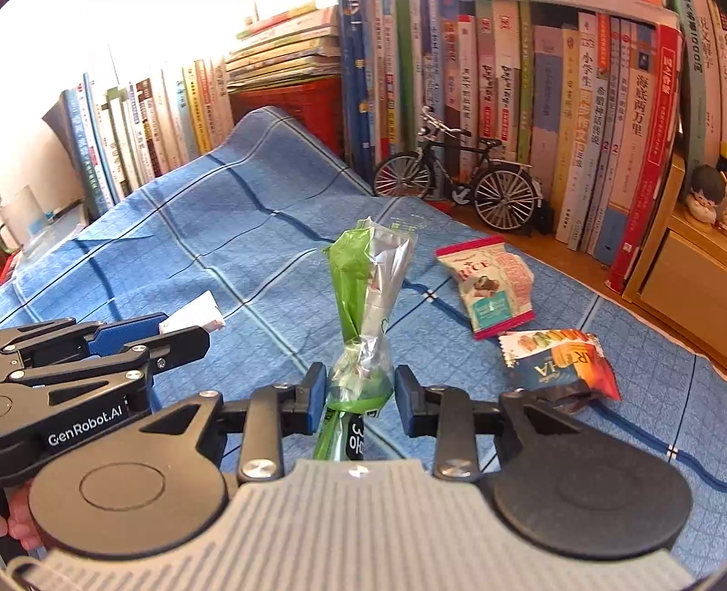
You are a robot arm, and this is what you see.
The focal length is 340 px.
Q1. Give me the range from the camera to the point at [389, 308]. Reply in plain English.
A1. 0.147 m.

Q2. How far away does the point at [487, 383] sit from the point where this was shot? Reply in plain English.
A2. I'd say 0.196 m.

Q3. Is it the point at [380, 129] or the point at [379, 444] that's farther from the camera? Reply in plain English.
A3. the point at [380, 129]

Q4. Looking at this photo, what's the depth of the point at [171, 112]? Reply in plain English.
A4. Somewhere near 0.400 m.

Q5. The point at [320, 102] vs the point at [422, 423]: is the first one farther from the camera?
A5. Yes

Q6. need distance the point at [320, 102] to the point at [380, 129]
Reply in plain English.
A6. They're about 0.085 m apart.

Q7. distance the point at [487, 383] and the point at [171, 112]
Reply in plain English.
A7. Straight line: 0.527 m.

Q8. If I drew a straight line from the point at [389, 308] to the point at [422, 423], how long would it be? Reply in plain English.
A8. approx 0.064 m

